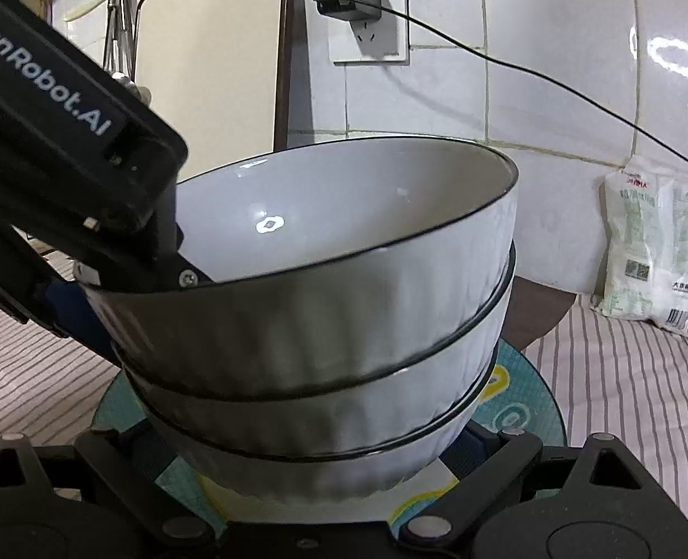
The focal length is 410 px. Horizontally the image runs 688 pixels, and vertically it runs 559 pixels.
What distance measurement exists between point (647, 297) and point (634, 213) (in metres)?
0.073

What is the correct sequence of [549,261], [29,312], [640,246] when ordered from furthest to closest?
[549,261] > [640,246] > [29,312]

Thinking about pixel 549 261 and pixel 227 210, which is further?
pixel 549 261

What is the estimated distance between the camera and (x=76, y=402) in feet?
0.718

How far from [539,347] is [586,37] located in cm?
28.9

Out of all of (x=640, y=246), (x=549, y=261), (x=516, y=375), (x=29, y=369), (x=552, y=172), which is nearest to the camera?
(x=516, y=375)

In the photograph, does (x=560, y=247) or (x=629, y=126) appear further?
(x=560, y=247)

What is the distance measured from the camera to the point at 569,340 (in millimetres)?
292

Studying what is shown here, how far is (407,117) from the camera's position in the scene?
407 millimetres

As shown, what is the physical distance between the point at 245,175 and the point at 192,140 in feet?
1.284

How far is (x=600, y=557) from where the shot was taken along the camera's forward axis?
0.136ft

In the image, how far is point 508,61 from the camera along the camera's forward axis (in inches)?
13.22

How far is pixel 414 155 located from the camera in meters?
0.133

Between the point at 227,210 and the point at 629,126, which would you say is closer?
the point at 227,210

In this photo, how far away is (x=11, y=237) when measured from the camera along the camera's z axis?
0.108 m

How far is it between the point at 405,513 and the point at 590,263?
340 mm

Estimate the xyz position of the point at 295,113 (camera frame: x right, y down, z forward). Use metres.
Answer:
(-0.054, -0.197, 0.459)

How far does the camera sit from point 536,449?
79mm

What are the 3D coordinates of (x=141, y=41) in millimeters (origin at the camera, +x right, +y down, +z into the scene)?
(-284, -360, 481)

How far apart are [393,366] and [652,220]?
14.05 inches

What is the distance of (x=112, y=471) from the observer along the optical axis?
65 millimetres

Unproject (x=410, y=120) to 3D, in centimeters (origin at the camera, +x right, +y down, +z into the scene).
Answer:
(7.1, -16.6, 40.7)

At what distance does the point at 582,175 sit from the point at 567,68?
0.341 feet
